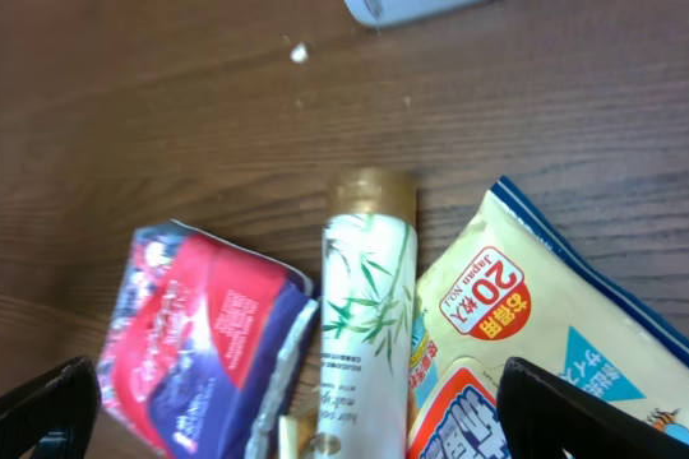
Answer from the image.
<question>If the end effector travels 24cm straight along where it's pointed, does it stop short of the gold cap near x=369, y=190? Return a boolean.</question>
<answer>False</answer>
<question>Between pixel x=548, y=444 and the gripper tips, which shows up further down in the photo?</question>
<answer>Pixel x=548, y=444</answer>
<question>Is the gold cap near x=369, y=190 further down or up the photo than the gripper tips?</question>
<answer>Up</answer>
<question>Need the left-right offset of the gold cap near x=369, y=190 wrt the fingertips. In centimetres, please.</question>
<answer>Right: 3.5cm</answer>
